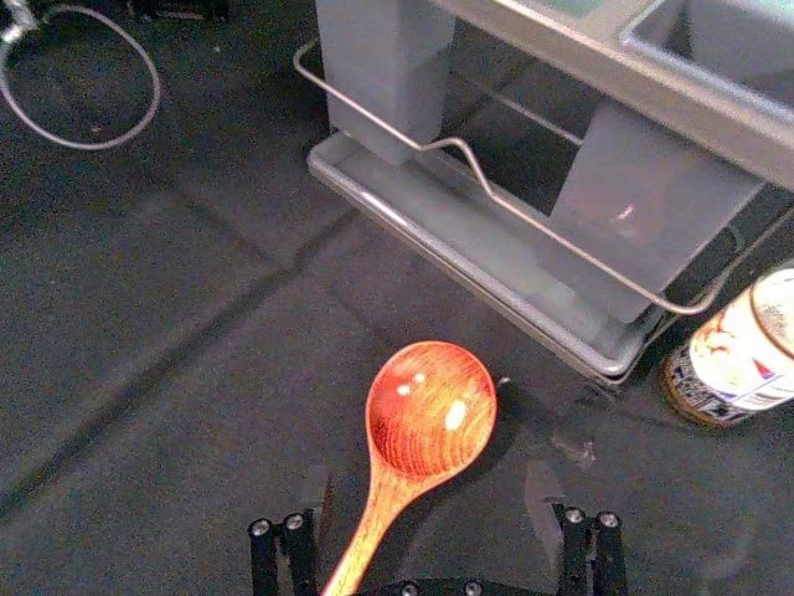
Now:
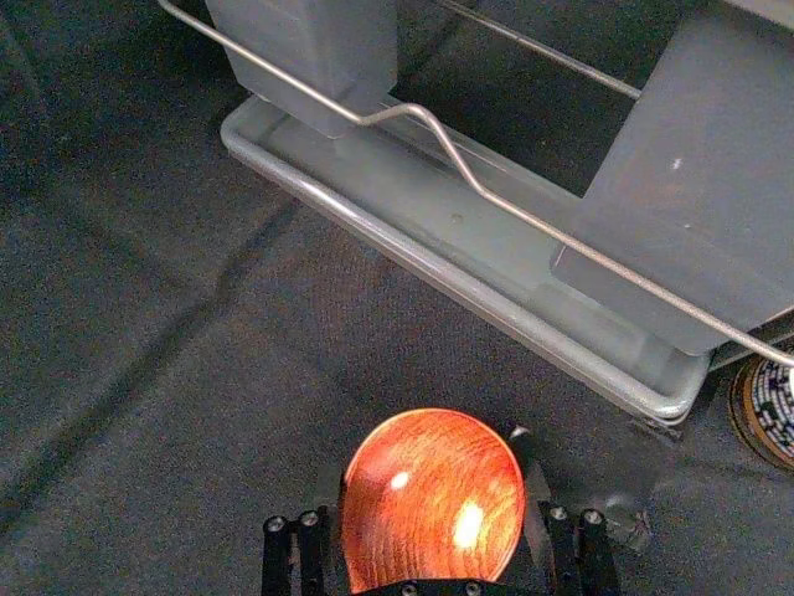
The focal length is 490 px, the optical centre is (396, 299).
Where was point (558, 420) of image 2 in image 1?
[533, 376]
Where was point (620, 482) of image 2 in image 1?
[575, 422]
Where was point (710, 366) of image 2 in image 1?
[644, 343]
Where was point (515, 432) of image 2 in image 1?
[501, 380]
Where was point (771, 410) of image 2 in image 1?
[679, 371]
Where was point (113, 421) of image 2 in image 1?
[210, 343]
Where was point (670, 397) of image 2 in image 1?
[614, 360]
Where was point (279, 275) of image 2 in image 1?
[340, 257]
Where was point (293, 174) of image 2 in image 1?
[359, 188]
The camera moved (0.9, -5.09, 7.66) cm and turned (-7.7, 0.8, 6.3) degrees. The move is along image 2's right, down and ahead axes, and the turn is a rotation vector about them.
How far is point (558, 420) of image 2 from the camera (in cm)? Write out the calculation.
Same point in image 1: (533, 376)
Lens distortion: small
With the camera's turn undone = (533, 376) rotated by (7.7, -0.8, -6.3) degrees = (528, 295)
Disparity in y = 295 - 420 = -125 px
Pixels from centre = 295 - 299 = -4 px
Depth = (focal length · move down - pixels from centre · move ahead) / disparity = (490 · (-5.09) - (-4) · 7.66) / (-125) = (-2494.1 - (-30.64)) / (-125) = -2463.46 / (-125) = 19.7 cm
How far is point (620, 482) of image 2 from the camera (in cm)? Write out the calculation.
Same point in image 1: (575, 422)
Lens distortion: small
With the camera's turn undone = (575, 422) rotated by (7.7, -0.8, -6.3) degrees = (572, 334)
Disparity in y = 334 - 482 = -148 px
Pixels from centre = 334 - 299 = 35 px
Depth = (focal length · move down - pixels from centre · move ahead) / disparity = (490 · (-5.09) - 35 · 7.66) / (-148) = (-2494.1 - 268.1) / (-148) = -2762.2 / (-148) = 18.7 cm
